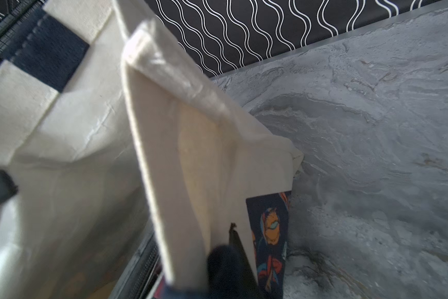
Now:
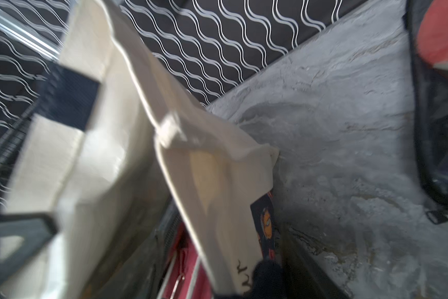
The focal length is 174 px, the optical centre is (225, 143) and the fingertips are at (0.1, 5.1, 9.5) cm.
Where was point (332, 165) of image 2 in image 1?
[396, 203]
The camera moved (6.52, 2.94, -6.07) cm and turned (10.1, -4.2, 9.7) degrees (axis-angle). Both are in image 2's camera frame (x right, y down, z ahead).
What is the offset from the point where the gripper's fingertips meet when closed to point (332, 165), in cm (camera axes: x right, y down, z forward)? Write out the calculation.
In image 1: (396, 203)
Lens distortion: small
Corrected for the turn = (396, 203) rotated by (-10.1, 4.2, -9.7) degrees = (449, 210)
Parallax in x = 449 - 332 = 117 px
Pixels from centre = 449 - 225 = 224 px
Depth = (focal length · move right - pixels from centre · move ahead) / parallax = (174 · 6.52 - 224 · (-6.07)) / 117 = (1134.48 - (-1359.68)) / 117 = 2494.16 / 117 = 21.3 cm
Right of the camera ≈ 13.2 cm
Down from the camera ≈ 2.5 cm
From the fingertips = (right, down, depth) - fingertips = (13.2, 2.5, 21.3) - (0.1, 5.1, 9.5) = (13.1, -2.6, 11.8) cm
Between the fingers? no
